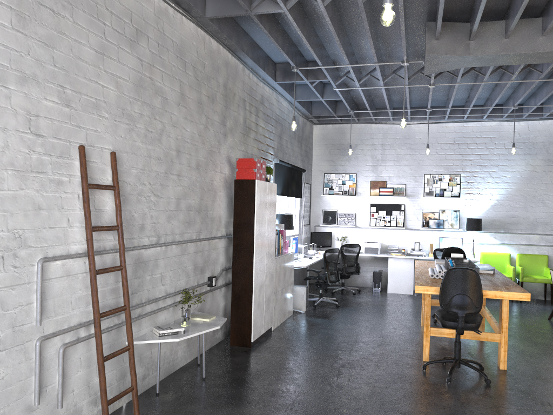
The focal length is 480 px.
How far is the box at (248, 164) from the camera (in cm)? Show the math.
Opposite edges: (236, 163), (261, 164)
True span: about 30.7 cm
Span in the image = sqrt((261 - 236)^2 + (164 - 163)^2) = 25 px
Distance from the camera = focal length * true span / span in the image = 480 * 30.7 / 25 = 589.4 cm
